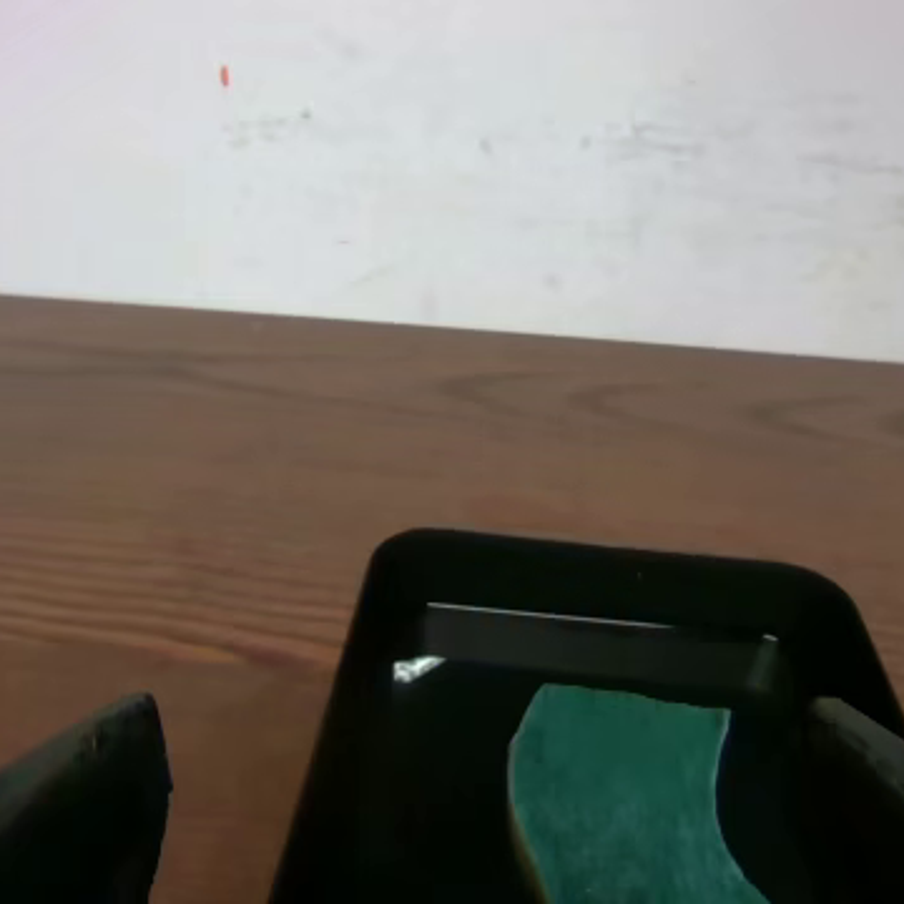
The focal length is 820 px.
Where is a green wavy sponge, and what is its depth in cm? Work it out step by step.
Position in the image: (626, 792)
Opposite edges: (508, 794), (716, 794)
Span in the image = 716 - 508 = 208 px
Physical span ≈ 6.3 cm
Distance from the camera = focal length · physical span / span in the image = 820 · 6.3 / 208 = 24.8 cm
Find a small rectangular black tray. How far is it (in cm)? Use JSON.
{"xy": [403, 631], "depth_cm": 32.3}
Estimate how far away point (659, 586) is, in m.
0.324
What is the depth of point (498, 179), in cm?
55.4
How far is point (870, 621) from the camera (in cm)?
36.2
